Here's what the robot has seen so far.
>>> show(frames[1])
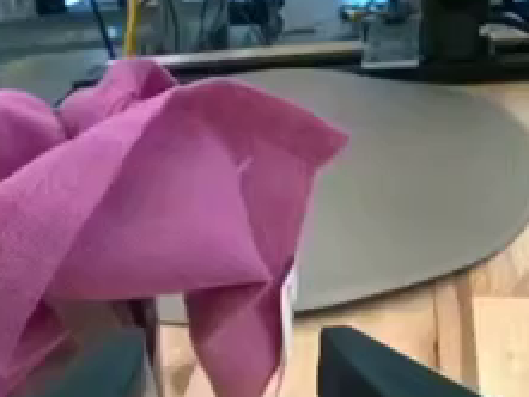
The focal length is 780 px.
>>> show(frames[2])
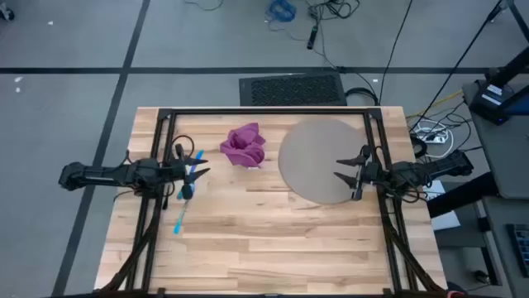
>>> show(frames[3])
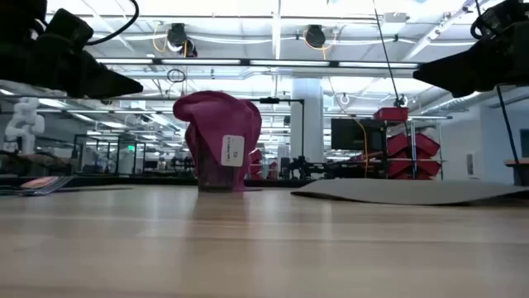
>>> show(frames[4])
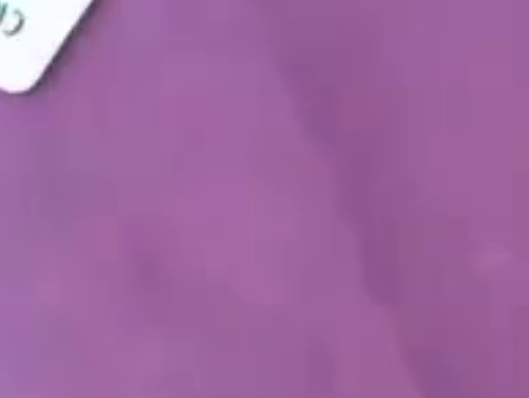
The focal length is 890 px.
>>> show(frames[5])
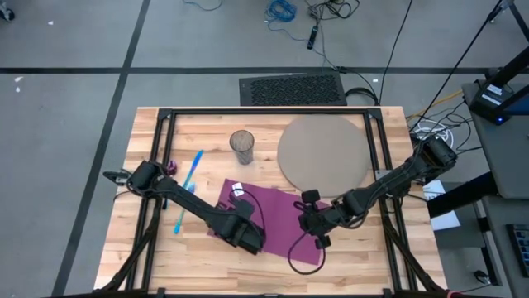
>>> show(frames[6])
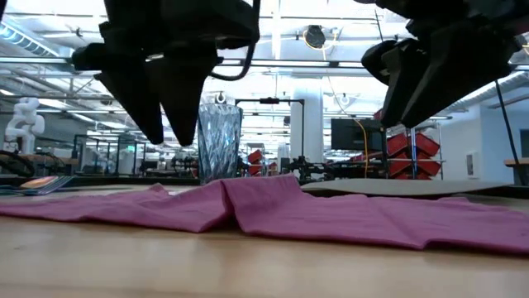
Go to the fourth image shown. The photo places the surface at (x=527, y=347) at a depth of 16 cm.
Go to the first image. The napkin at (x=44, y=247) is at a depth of 17 cm.
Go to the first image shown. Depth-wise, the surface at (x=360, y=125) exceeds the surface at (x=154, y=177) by 41 cm.
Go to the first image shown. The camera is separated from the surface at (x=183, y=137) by 21 cm.
